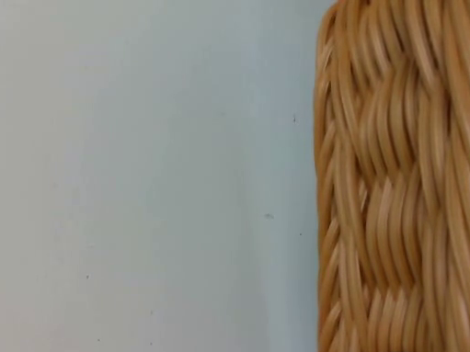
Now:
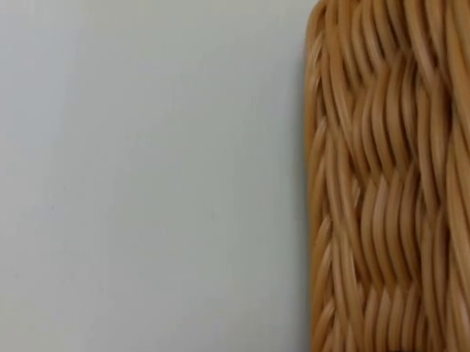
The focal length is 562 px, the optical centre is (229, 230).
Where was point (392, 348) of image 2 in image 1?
moved
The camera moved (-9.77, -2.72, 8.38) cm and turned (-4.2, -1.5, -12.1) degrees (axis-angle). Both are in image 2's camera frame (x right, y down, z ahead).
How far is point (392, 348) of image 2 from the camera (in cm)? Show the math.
Same point in image 1: it moved, so can't triangulate
Estimated depth ≈ 11.7 cm
